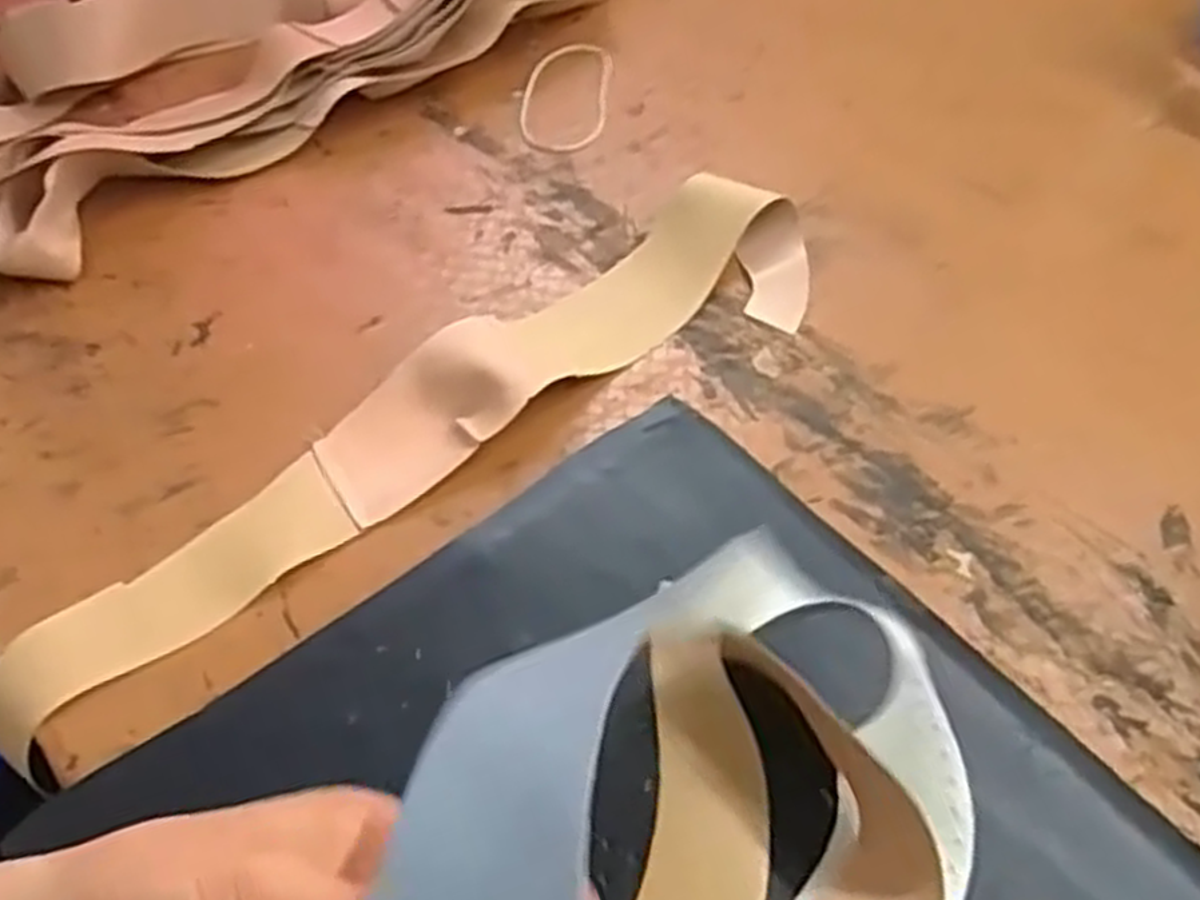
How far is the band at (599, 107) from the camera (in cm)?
58.6
